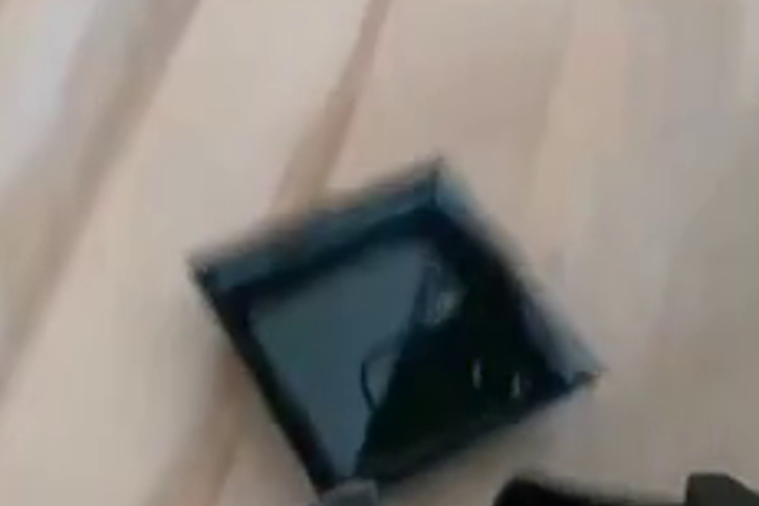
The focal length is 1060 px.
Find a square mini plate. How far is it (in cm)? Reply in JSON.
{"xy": [402, 346], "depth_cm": 22.1}
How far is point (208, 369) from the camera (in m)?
0.221
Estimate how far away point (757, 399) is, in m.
0.234
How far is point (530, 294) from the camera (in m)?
0.229
